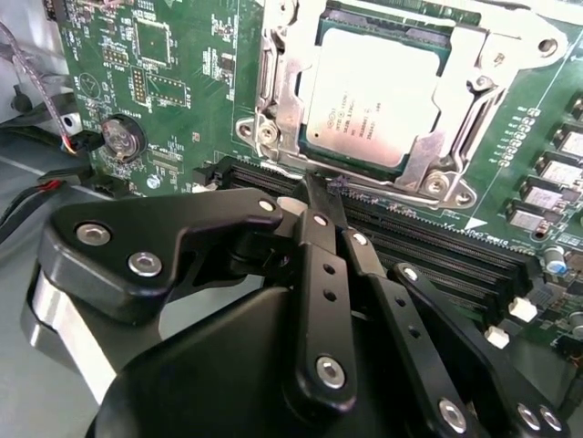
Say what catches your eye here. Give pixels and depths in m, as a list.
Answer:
- cpu cover [428,173]: 0.135 m

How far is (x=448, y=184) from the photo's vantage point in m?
0.135

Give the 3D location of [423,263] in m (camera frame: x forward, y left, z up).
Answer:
(0.163, -0.060, -0.021)

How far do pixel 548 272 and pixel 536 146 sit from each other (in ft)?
0.186

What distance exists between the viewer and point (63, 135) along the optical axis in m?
0.172

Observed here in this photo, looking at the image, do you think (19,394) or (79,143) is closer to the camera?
(19,394)

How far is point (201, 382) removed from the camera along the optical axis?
59 mm

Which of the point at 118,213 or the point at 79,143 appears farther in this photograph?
the point at 79,143

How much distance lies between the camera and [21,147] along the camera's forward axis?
0.231 metres

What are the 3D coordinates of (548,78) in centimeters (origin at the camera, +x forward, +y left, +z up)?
(11.0, -7.9, 4.3)

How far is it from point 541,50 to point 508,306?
0.095 metres

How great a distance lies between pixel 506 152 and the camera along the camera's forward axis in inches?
4.96

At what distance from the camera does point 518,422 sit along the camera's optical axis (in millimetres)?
73

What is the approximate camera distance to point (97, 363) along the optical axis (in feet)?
0.205

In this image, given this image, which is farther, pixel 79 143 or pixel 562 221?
pixel 79 143

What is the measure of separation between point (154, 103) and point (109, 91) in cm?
2.5

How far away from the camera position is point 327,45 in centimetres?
12.0

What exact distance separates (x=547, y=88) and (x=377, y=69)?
53 mm
